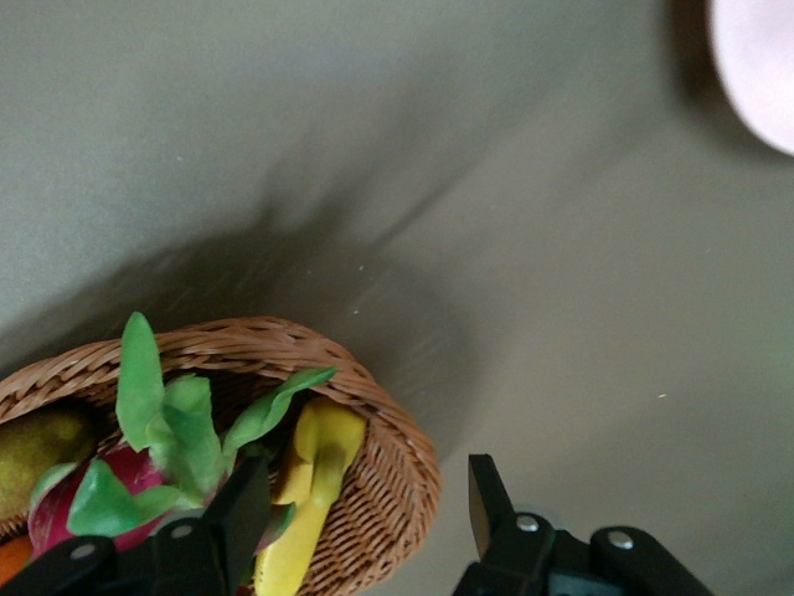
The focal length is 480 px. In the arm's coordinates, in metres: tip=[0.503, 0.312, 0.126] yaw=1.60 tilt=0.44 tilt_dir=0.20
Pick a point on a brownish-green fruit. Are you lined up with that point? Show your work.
Brownish-green fruit: at (45, 437)
Going straight down, the gripper lands at: (359, 285)
Offset right in the image ≈ -0.172 m
Offset up in the image ≈ -0.057 m
Image right, in the arm's axes = (cos(yaw), sin(yaw)) = (cos(1.60), sin(1.60)) = (-0.029, 1.000)
Image up, in the arm's axes = (-sin(yaw), cos(yaw)) = (-1.000, -0.029)
Move = offset right × image right + offset up × image up = -0.172 × (-0.029, 1.000) + (-0.057) × (-1.000, -0.029) = (0.062, -0.170) m
Goal = tip + move = (0.503, 0.312) + (0.062, -0.170) = (0.565, 0.142) m
Distance to move = √(0.062² + (-0.170)²) = 0.181 m
Lined up (within 0.02 m)? 0.181 ≥ 0.02, so no
